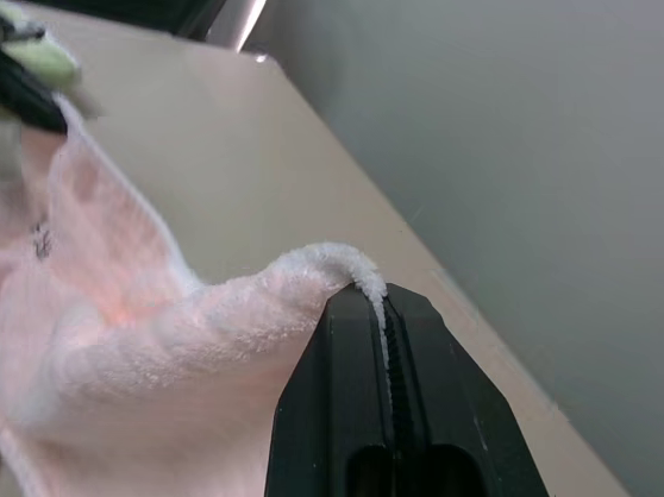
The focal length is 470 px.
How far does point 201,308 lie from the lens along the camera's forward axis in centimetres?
10.8

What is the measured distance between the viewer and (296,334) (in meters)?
0.095

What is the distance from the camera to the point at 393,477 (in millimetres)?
62

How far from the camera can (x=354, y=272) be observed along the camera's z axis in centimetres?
9.0

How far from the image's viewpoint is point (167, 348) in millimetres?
110

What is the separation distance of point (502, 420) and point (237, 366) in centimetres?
5.8

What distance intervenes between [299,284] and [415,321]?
2.7 cm

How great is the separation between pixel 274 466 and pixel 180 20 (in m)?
0.898

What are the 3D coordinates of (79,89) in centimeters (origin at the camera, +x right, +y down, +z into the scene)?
(-27.3, -17.2, 49.8)

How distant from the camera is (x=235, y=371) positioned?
0.102 m

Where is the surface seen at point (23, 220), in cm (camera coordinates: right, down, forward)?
(-20.6, -1.9, 30.6)

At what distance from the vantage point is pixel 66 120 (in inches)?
11.86

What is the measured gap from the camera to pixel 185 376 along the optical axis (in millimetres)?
108

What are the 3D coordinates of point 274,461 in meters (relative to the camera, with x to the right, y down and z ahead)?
(-0.007, 0.027, 0.059)

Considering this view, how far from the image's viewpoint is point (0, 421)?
244 millimetres
